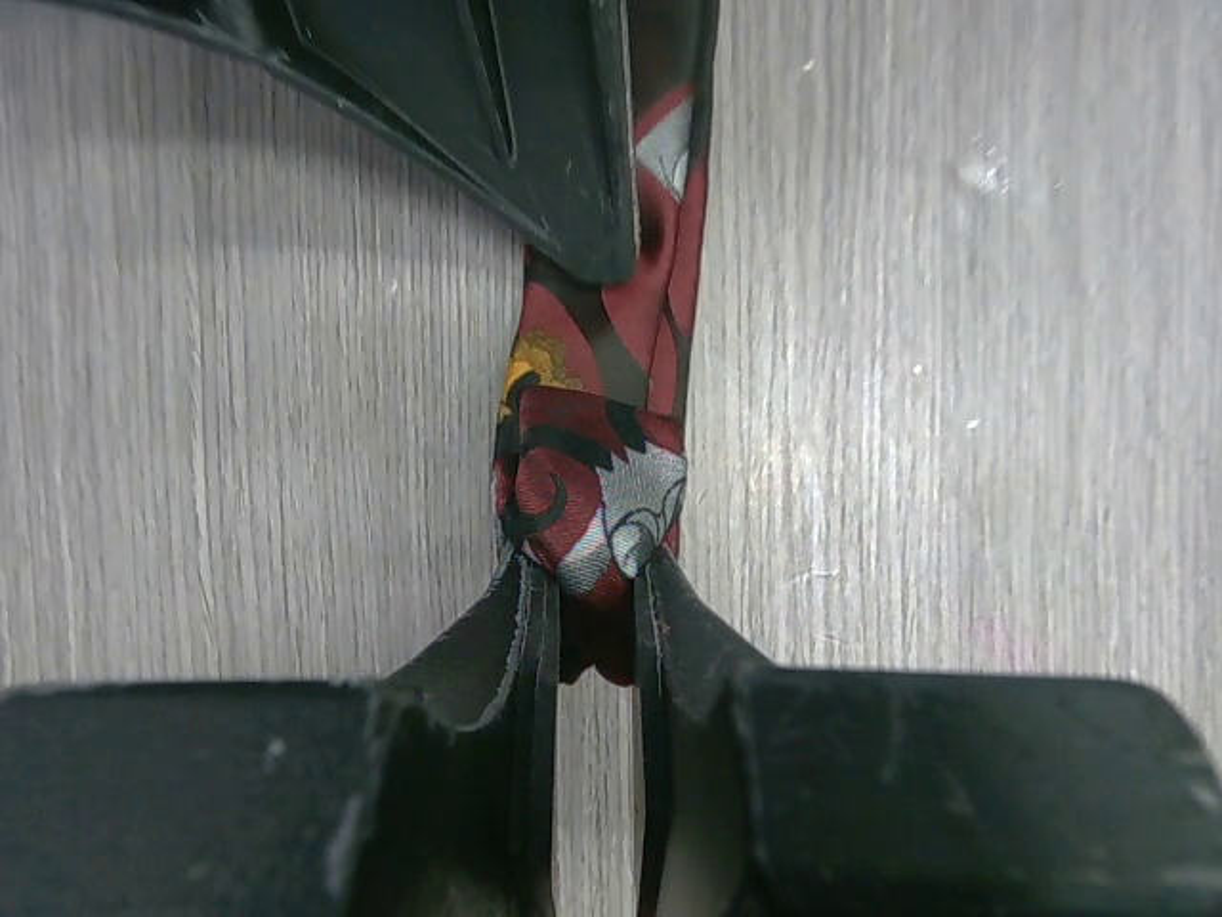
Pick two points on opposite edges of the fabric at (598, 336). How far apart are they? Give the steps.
Actual span ≈ 3.9 cm
Opposite edges: (518, 331), (690, 343)
Span in pixels = √((690 − 518)² + (343 − 331)²) = 172 px
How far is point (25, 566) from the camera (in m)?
0.185
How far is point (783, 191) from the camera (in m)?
0.177
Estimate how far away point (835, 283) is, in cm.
17.8
